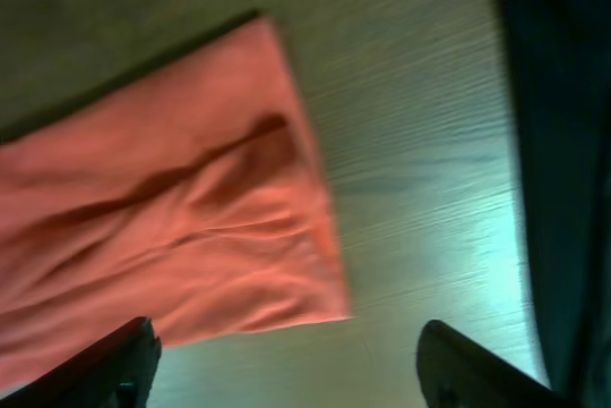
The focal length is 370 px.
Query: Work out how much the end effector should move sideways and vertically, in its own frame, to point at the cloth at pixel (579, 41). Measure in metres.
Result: right 0.141 m / up 0.069 m
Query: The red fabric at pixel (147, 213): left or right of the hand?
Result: left
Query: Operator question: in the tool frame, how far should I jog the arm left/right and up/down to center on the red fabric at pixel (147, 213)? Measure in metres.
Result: left 0.088 m / down 0.030 m
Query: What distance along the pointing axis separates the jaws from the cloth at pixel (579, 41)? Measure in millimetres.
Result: approximately 122 mm
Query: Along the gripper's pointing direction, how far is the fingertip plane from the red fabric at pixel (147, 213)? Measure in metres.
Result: approximately 0.134 m
